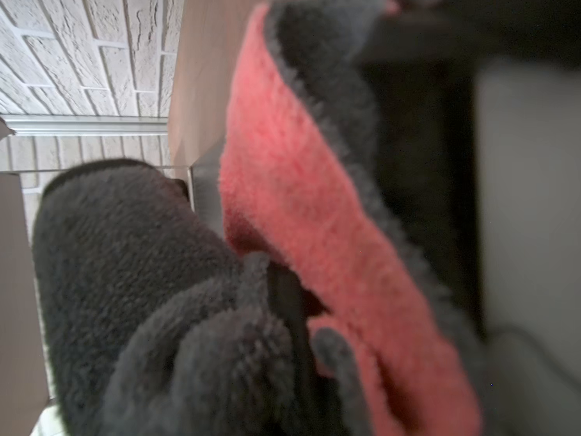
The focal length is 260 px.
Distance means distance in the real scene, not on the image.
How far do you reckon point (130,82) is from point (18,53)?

about 6.9 inches

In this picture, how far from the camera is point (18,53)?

about 15.6 inches

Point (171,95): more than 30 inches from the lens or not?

no

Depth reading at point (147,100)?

about 24.0 inches

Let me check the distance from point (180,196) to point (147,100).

about 26.6 inches

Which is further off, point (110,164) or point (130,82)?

point (130,82)

